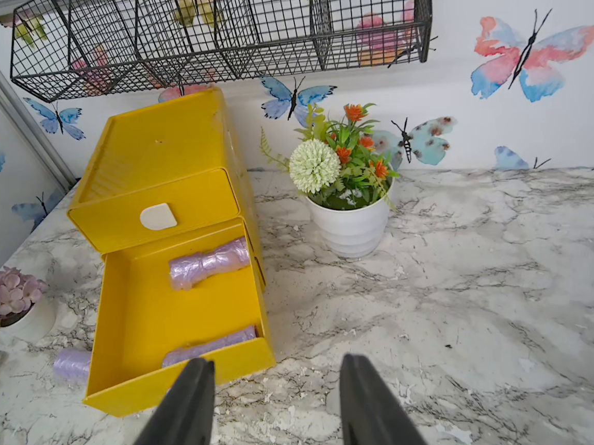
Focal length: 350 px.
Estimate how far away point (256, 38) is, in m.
0.54
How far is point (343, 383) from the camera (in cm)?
8.5
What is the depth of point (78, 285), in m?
0.62
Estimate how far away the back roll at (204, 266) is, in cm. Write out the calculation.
True span ≈ 10.4 cm
Opposite edges: (170, 278), (248, 252)
Span in the image = √((248 − 170)² + (278 − 252)²) = 82 px
Depth = focal length × true span ÷ span in the image = 350 × 10.4 ÷ 82 = 44.4 cm
